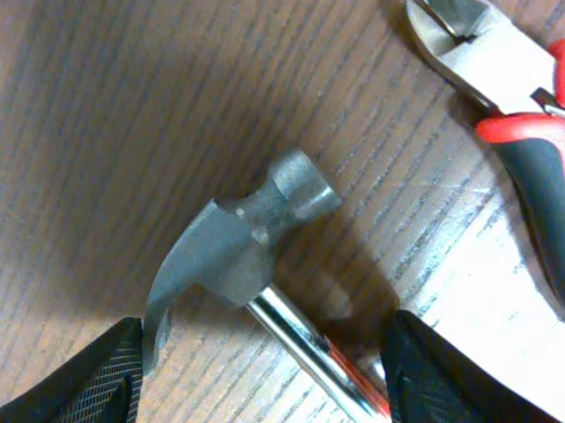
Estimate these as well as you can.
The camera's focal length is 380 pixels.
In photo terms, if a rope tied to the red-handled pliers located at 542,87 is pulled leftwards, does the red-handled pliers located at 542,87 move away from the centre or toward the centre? Toward the centre.
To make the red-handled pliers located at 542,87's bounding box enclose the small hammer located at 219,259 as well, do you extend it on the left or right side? Left.
